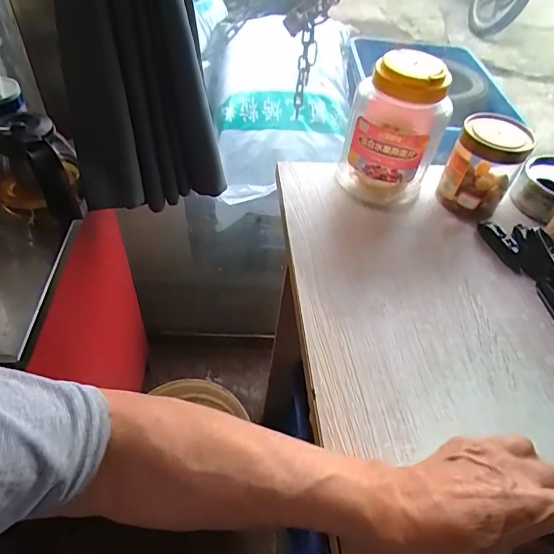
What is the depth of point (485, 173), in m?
0.521
